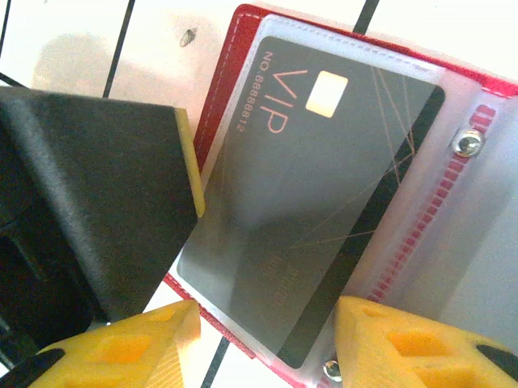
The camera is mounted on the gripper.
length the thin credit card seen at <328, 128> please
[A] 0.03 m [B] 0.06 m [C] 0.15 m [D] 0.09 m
[D] 0.09 m
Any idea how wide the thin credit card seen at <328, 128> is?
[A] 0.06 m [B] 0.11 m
[A] 0.06 m
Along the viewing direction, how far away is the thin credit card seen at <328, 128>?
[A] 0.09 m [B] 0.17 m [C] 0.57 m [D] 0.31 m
[A] 0.09 m
